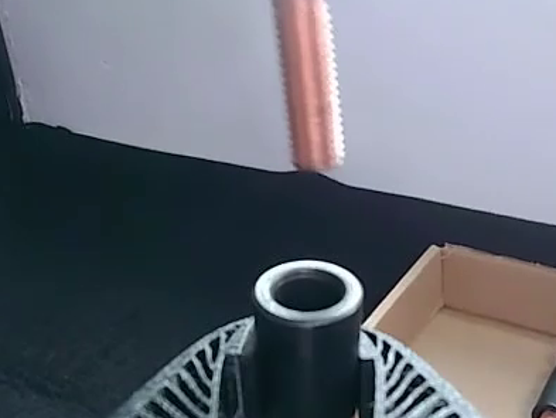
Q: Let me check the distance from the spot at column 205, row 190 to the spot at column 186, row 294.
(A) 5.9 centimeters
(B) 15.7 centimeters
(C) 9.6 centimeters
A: B
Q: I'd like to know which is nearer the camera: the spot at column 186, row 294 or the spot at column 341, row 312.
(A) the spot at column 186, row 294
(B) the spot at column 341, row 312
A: B
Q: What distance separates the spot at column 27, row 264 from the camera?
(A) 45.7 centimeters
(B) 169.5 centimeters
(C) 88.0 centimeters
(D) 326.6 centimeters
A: A
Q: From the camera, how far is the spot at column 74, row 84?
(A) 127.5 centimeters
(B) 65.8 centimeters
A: B
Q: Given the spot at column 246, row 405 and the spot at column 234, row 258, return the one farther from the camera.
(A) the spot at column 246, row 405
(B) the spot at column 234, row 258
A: B
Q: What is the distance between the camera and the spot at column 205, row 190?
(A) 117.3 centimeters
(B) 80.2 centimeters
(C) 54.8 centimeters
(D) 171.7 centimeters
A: C
